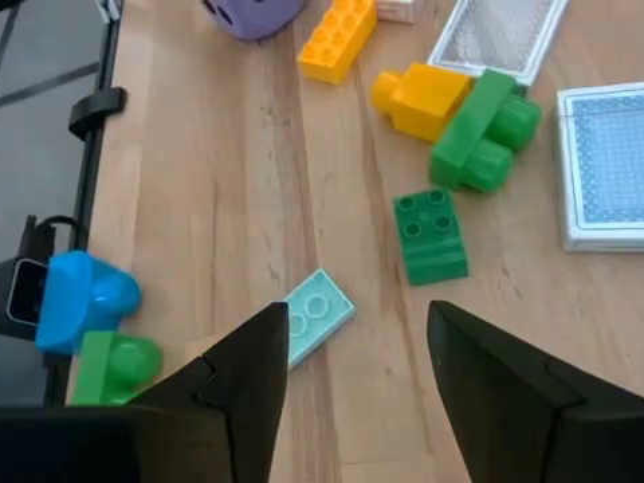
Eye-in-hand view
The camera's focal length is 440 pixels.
If a horizontal line sweeps down the photo from its top edge, which would it touch first, the yellow brick located at (342,32) or the green brick located at (428,228)? Answer in JSON.

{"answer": "the yellow brick"}

Suppose the green brick located at (428,228) was accidentally set down in the purple die located at (252,19)'s spot. To return it, should it go right or left in this view? Answer in JSON.

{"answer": "right"}

Does the green brick located at (428,228) miss out on being the less distant of it and the purple die located at (252,19) from the lens? Answer in JSON.

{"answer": "no"}

In a vertically flipped version of this photo, is the green brick located at (428,228) on the right or left? Answer in JSON.

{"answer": "right"}

